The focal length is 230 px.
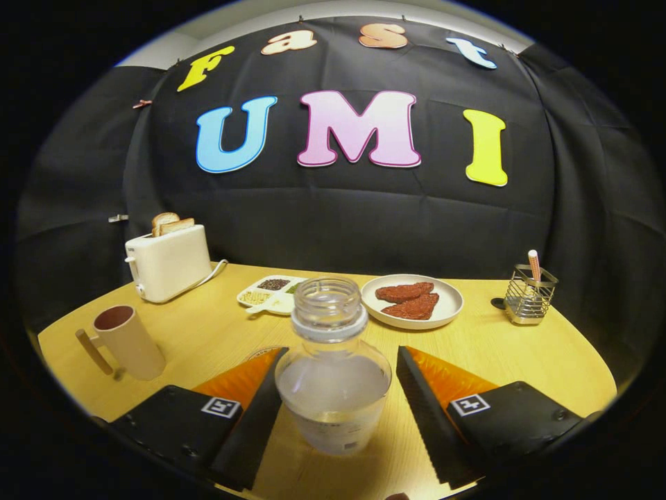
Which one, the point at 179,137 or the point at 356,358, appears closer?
the point at 356,358

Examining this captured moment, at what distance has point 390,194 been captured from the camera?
0.585 meters

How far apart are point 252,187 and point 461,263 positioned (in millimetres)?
682

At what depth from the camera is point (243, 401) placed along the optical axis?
7.5 centimetres

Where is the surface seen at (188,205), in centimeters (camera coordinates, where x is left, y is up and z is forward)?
(54.5, 19.7, 71.6)

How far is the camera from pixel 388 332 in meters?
0.331

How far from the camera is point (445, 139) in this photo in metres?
0.518

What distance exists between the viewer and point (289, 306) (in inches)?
15.41

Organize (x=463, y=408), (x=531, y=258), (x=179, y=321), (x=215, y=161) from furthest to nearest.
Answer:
(x=215, y=161) > (x=179, y=321) > (x=531, y=258) > (x=463, y=408)

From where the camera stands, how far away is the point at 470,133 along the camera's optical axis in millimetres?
496

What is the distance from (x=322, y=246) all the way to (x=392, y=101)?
0.544 metres

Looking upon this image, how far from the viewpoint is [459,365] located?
0.228m

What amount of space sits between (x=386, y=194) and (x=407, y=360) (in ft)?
1.773

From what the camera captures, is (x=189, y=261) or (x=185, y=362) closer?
(x=185, y=362)

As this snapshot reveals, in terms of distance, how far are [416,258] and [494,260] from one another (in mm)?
264

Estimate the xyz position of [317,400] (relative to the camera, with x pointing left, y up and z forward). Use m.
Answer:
(0.009, -0.084, 0.088)

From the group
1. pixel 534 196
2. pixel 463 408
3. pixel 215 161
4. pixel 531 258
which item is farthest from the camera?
pixel 215 161

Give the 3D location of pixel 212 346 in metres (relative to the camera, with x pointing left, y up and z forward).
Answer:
(0.184, -0.162, 0.278)

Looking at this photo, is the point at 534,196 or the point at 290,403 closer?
the point at 290,403

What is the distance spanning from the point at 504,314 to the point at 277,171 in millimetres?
708

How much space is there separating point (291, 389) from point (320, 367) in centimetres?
2.2

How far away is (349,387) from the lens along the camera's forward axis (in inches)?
3.63

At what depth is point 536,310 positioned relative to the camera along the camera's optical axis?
0.897 feet
